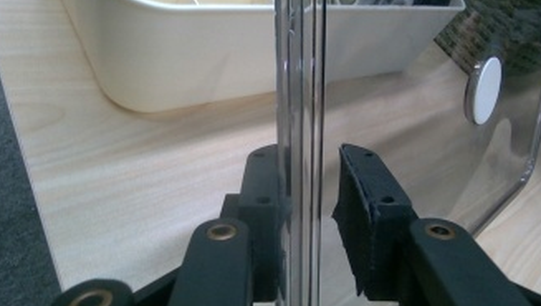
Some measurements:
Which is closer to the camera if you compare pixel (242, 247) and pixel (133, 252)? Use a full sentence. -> Of pixel (242, 247) and pixel (133, 252), the one in front from the camera's view is pixel (242, 247).
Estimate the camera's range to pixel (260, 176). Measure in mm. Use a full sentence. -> Relative to the camera, pixel (260, 176) sits at a depth of 90 mm.
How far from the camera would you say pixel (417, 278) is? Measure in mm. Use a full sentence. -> From the lens, pixel (417, 278) is about 65 mm away.
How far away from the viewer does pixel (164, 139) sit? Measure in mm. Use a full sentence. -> The estimated depth of pixel (164, 139) from the camera is 199 mm.
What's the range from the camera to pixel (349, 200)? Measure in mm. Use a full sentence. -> Along the camera's viewing axis, pixel (349, 200) is 90 mm out.
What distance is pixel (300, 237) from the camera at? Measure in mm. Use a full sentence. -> The picture puts pixel (300, 237) at a depth of 84 mm.
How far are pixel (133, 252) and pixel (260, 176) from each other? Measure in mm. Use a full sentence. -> Pixel (133, 252) and pixel (260, 176) are 98 mm apart.
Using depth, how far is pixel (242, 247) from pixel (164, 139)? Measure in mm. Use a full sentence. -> From pixel (242, 247) to pixel (164, 139) it is 145 mm.
